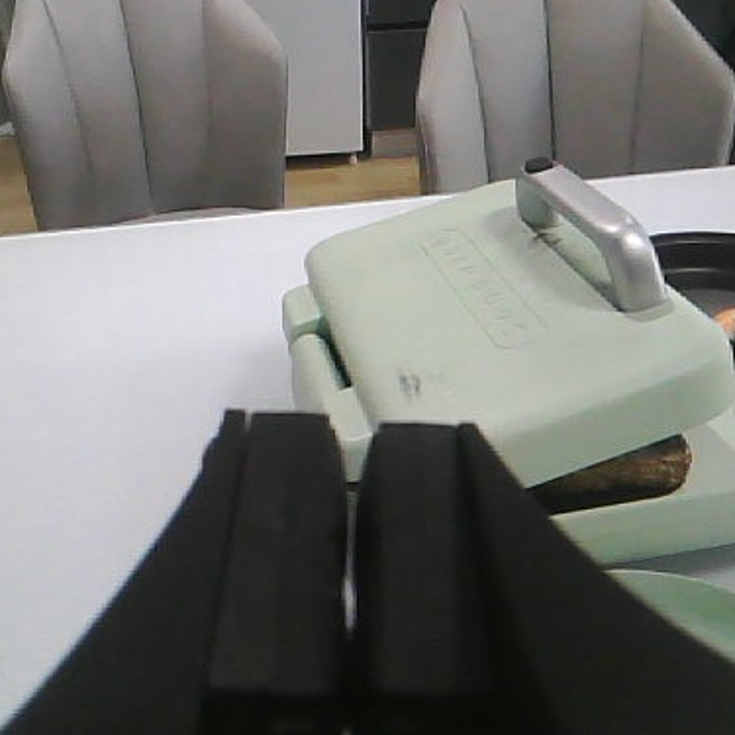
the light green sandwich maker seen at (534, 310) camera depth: 48 cm.
